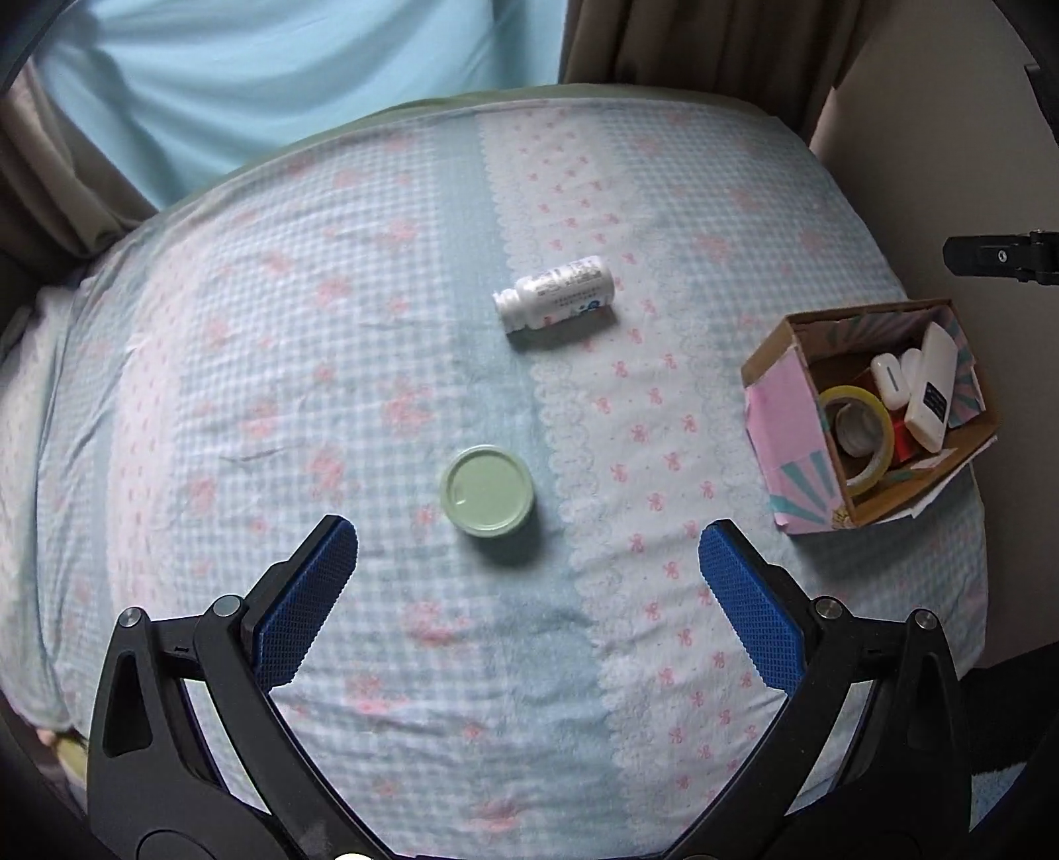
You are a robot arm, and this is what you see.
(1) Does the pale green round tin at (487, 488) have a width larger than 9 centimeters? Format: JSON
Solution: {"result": false}
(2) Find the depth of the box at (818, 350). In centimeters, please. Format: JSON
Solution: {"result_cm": 32.1}
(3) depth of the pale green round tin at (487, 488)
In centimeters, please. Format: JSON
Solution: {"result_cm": 29.0}
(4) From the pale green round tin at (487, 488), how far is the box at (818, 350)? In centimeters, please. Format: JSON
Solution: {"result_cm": 33.1}
